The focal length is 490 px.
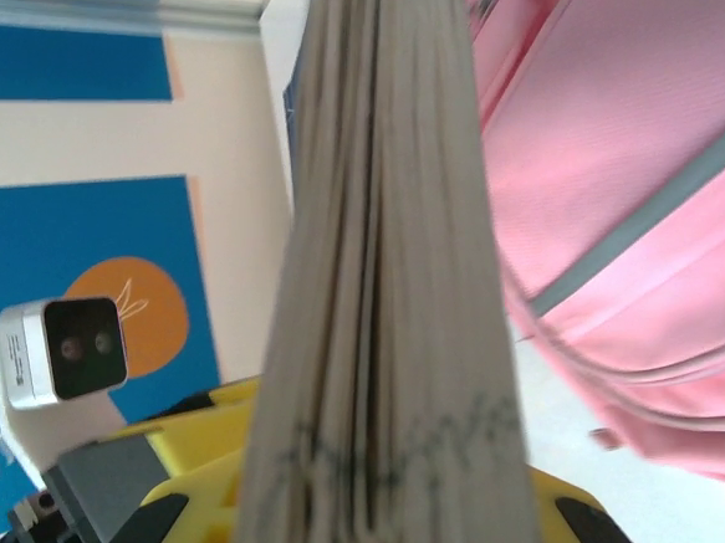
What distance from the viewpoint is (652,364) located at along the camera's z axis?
0.197 metres

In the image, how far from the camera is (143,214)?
2.183 feet

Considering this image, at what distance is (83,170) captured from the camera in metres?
0.635

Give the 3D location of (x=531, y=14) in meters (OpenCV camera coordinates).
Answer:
(0.079, -0.120, 0.224)

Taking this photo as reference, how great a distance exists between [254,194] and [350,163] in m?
0.697

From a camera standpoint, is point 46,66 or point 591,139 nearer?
point 591,139

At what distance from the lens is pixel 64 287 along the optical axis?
0.615 m

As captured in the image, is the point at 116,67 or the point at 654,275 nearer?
the point at 654,275

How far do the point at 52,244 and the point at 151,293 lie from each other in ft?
0.438

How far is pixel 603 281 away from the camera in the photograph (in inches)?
8.16

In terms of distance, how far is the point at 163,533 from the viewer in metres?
0.055

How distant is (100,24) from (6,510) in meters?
0.615

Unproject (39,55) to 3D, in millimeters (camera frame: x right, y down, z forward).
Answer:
(-418, -280, 620)

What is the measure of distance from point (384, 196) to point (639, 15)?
0.572ft

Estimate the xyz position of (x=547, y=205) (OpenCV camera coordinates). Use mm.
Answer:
(88, -31, 231)

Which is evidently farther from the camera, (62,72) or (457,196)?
(62,72)

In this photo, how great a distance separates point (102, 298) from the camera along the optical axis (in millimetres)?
223

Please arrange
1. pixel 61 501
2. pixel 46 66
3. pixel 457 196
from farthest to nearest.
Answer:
pixel 46 66, pixel 61 501, pixel 457 196

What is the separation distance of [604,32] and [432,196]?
17.7cm

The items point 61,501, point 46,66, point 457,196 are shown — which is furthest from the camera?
point 46,66

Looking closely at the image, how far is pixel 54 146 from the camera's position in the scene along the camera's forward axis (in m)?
0.621

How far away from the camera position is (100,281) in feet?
2.083

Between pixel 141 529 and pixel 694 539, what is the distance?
0.318 meters
